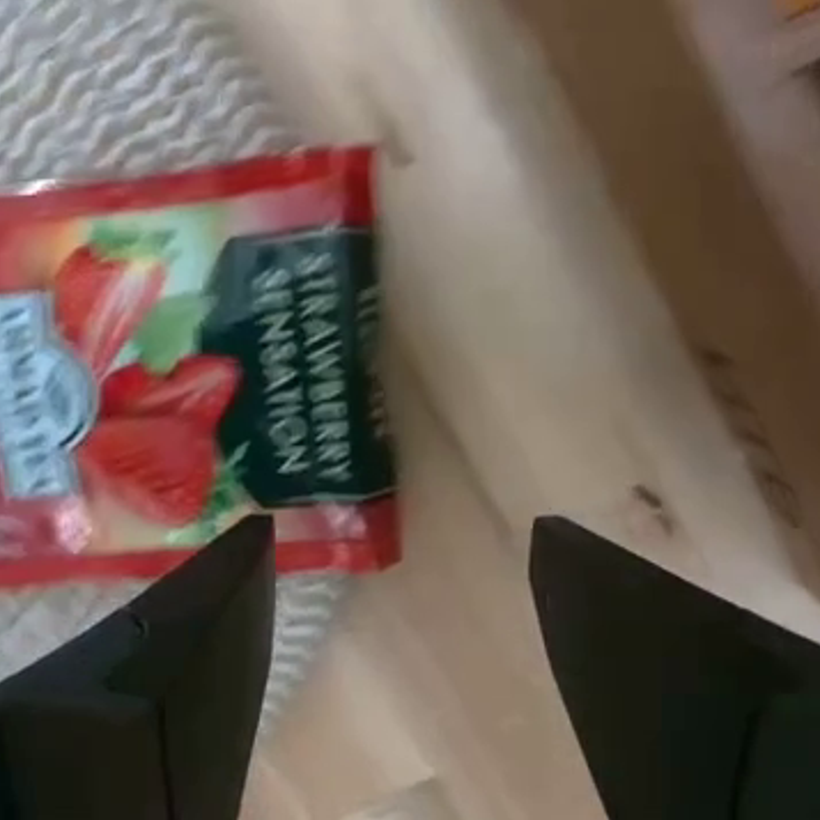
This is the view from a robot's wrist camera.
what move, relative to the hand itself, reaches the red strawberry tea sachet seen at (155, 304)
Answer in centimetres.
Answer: left by 3.8, up by 3.1, forward by 1.7
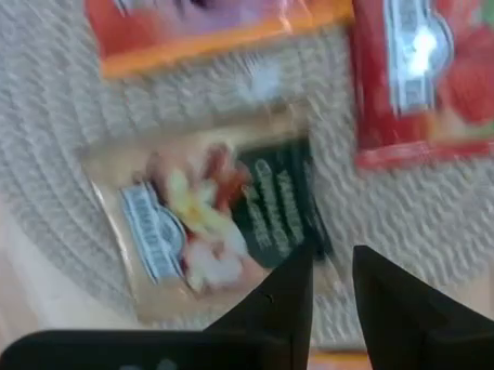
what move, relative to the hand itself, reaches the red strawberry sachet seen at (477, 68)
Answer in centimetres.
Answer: right by 4.0, up by 5.5, forward by 1.0
